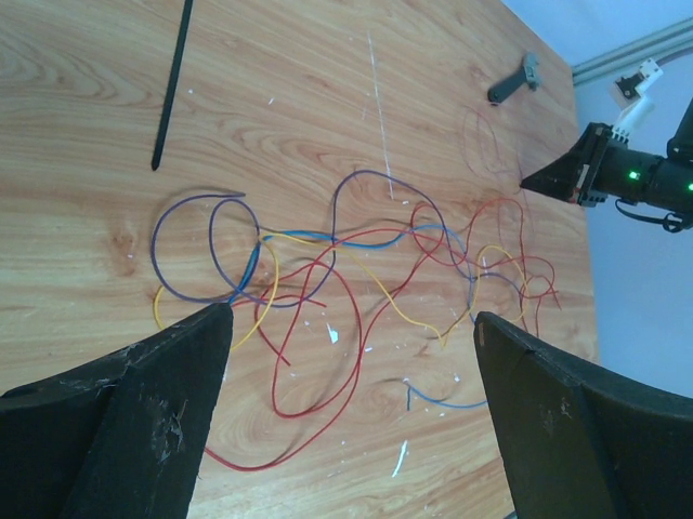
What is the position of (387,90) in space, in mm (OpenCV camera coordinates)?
(34, -175, 425)

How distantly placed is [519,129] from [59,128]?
1.913 feet

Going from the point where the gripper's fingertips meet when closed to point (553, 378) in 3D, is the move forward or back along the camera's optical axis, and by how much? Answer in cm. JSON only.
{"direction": "back", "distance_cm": 6.0}

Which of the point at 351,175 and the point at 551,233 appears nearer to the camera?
the point at 351,175

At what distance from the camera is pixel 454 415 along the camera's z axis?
0.444 meters

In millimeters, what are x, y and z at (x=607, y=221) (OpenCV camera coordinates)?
(495, -82, 814)

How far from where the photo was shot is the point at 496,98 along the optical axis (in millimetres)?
576

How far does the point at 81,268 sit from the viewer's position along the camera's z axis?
230mm

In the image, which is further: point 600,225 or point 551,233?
point 600,225

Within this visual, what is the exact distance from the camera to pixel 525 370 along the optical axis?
0.104 metres

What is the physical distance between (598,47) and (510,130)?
0.385 meters

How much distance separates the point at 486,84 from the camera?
1.880 ft

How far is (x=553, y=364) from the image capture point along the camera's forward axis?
3.69 inches

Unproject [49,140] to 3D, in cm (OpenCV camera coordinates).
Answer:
(-16.4, -6.7, 22.5)

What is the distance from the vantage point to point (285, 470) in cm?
30.2

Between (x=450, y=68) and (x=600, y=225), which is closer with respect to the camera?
(x=450, y=68)

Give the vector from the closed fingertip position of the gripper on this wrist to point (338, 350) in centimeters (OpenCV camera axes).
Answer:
(-1.1, 5.3, 19.8)

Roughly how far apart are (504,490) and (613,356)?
1.467 feet

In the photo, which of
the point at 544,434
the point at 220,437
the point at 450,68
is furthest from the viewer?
the point at 450,68

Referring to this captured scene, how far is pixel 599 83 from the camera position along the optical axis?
0.851 m

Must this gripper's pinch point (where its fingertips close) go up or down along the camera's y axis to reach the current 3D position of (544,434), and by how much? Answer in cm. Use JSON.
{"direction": "down", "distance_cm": 2.0}

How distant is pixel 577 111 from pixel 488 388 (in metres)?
0.934

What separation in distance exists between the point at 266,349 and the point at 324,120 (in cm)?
19.8

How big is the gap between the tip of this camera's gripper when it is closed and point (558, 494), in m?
0.081

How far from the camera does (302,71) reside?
1.157 ft

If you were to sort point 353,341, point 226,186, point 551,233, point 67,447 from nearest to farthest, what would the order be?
point 67,447
point 226,186
point 353,341
point 551,233

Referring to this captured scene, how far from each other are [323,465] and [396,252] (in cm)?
19.8
